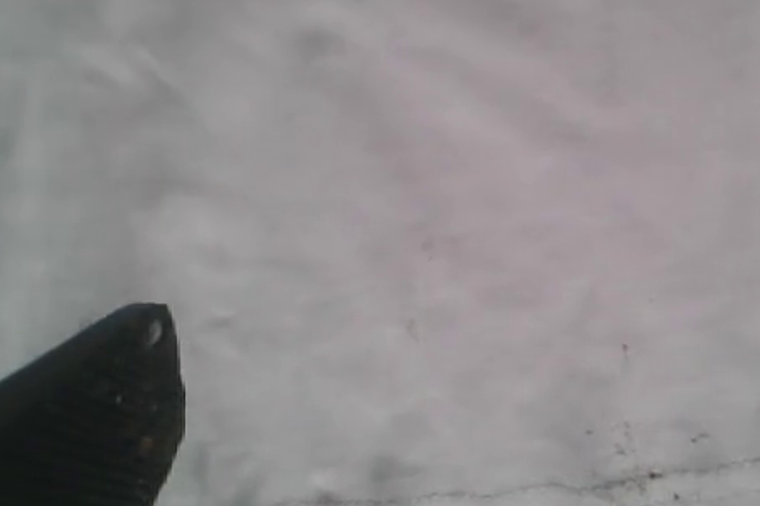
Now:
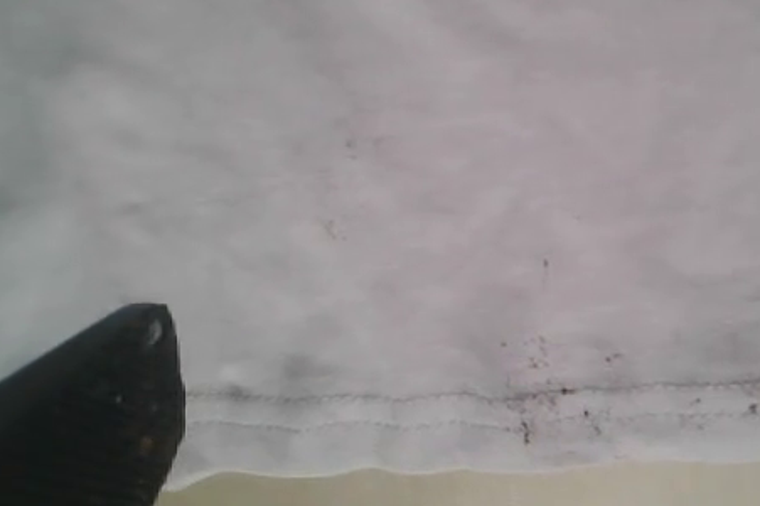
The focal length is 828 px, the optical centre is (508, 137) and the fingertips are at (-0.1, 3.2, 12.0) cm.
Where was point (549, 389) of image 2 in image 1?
[637, 475]
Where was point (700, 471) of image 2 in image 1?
out of view
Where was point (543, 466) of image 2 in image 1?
out of view
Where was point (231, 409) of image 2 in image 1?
out of view
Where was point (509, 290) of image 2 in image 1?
[591, 378]
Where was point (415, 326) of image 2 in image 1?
[499, 420]
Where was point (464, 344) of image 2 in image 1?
[549, 435]
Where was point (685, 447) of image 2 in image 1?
out of view
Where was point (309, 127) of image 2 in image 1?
[389, 234]
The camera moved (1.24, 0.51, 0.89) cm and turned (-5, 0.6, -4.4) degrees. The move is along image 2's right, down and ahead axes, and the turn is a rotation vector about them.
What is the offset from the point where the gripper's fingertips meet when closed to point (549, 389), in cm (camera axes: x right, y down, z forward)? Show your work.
In image 1: (637, 475)
Lens distortion: small
Without the rotation = (637, 475) rotated by (5, -0.6, 4.4) degrees = (602, 401)
Shift in x = 602 - 549 = 53 px
Pixels from centre = 602 - 508 = 94 px
Depth = (focal length * move right - pixels from centre * move ahead) / shift = (828 * 1.24 - 94 * 0.89) / 53 = (1026.72 - 83.66) / 53 = 943.06 / 53 = 17.8 cm
Right of the camera = (x - centre x) * depth / focal length = (549 - 508) * 17.8 / 828 = 0.9 cm
Down from the camera = (y - centre y) * depth / focal length = (389 - 137) * 17.8 / 828 = 5.4 cm
Offset = (right, down, depth) - fingertips = (0.9, 5.4, 17.8) - (-0.1, 3.2, 12.0) = (1.0, 2.2, 5.8) cm
Between the fingers? no
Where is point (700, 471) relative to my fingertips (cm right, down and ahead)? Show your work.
In image 1: out of view, so can't triangulate
Depth by eye: about 18.7 cm
Right of the camera = (x - centre x) * depth / focal length = (700 - 508) * 18.7 / 828 = 4.3 cm
Down from the camera = (y - centre y) * depth / focal length = (471 - 137) * 18.7 / 828 = 7.5 cm
Offset = (right, down, depth) - fingertips = (4.3, 7.5, 18.7) - (-0.1, 3.2, 12.0) = (4.4, 4.3, 6.7) cm
Between the fingers? no
